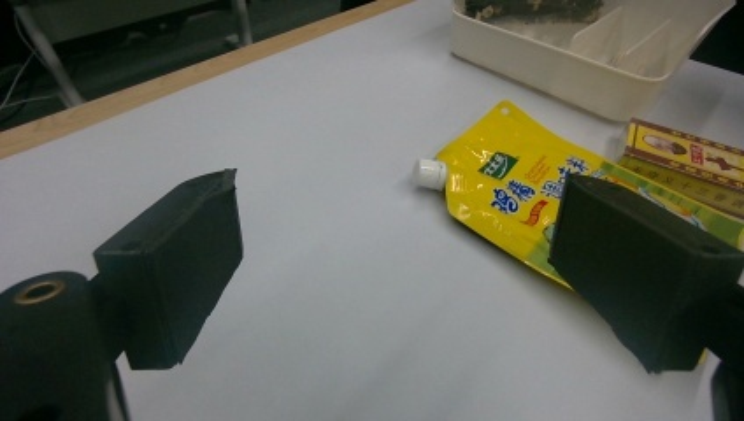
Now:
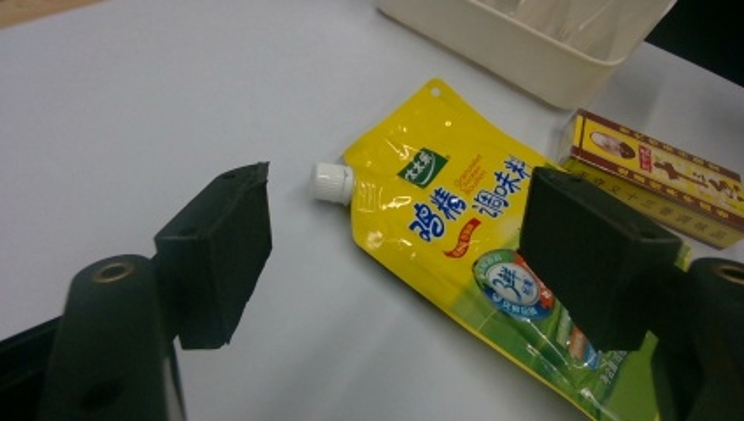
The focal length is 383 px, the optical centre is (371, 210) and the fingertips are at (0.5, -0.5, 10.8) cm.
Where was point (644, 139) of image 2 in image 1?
[696, 139]
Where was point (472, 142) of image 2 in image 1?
[538, 147]
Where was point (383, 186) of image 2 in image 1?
[467, 178]
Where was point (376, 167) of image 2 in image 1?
[461, 165]
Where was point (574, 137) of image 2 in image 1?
[628, 139]
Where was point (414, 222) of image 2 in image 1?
[494, 201]
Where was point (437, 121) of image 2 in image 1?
[508, 133]
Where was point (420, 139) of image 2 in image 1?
[494, 145]
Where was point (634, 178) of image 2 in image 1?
[686, 169]
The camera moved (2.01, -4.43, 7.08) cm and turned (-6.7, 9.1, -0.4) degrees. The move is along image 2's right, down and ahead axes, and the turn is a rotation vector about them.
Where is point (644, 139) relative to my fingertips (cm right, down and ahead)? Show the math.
Match in image 1: (696, 139)
Lens distortion: small
Without the rotation = (696, 139) rotated by (6.7, -9.1, 0.4) degrees = (610, 104)
Parallax in y = 104 - 139 = -35 px
Pixels from centre = 104 - 210 = -106 px
Depth = (focal length × move down - pixels from centre × move ahead) / parallax = (383 × (-4.43) - (-106) × 7.08) / (-35) = (-1696.69 - (-750.48)) / (-35) = -946.21 / (-35) = 27.0 cm
Right of the camera ≈ 19.5 cm
Down from the camera ≈ -5.1 cm
From the fingertips = (right, down, depth) - fingertips = (19.5, -5.1, 27.0) - (0.5, -0.5, 10.8) = (19.0, -4.6, 16.2) cm
If I closed now, would that point be between the fingertips? no
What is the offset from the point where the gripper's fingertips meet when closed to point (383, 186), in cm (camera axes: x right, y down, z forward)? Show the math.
Match in image 1: (467, 178)
Lens distortion: small
Without the rotation = (467, 178) rotated by (6.7, -9.1, 0.4) degrees = (406, 134)
Parallax in y = 134 - 186 = -52 px
Pixels from centre = 134 - 210 = -76 px
Depth = (focal length × move down - pixels from centre × move ahead) / parallax = (383 × (-4.43) - (-76) × 7.08) / (-52) = (-1696.69 - (-538.08)) / (-52) = -1158.61 / (-52) = 22.3 cm
Right of the camera = (x - centre x) × depth / focal length = (383 - 371) × 22.3 / 383 = 0.7 cm
Down from the camera = (y - centre y) × depth / focal length = (186 - 210) × 22.3 / 383 = -1.4 cm
From the fingertips = (right, down, depth) - fingertips = (0.7, -1.4, 22.3) - (0.5, -0.5, 10.8) = (0.2, -0.9, 11.5) cm
If I closed now, would that point be between the fingertips? no
